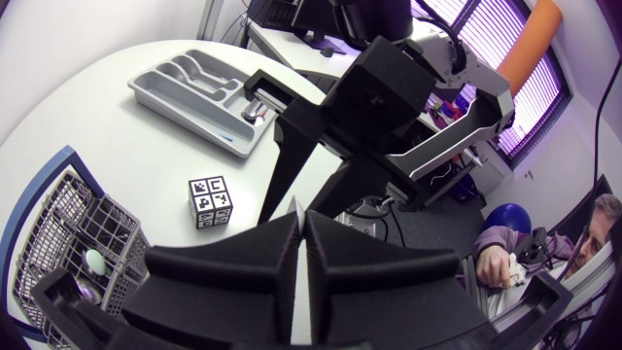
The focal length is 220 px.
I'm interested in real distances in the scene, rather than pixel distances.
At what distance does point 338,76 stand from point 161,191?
3.170ft

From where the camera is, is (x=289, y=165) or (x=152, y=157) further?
(x=152, y=157)

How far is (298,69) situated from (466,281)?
100.1 centimetres

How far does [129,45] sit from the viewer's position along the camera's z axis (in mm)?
593

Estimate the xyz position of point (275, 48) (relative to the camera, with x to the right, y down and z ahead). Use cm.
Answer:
(-12.9, -54.3, 98.4)

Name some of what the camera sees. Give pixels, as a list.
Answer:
- grey drawer tray [185,83]

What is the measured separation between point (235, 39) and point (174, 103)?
1155 mm

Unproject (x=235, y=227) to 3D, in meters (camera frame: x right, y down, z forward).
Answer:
(-0.116, 0.120, 0.360)

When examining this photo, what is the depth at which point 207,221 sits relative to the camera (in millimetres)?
320

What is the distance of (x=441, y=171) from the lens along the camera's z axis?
151.0 centimetres

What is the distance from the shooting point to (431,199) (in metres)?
1.729

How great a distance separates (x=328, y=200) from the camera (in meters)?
0.136

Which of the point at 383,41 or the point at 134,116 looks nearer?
the point at 383,41

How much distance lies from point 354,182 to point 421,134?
6.256 feet

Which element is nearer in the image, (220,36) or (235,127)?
(235,127)

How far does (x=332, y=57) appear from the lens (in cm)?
123.3

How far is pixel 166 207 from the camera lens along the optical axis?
32.3 cm

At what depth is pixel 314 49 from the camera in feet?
3.967
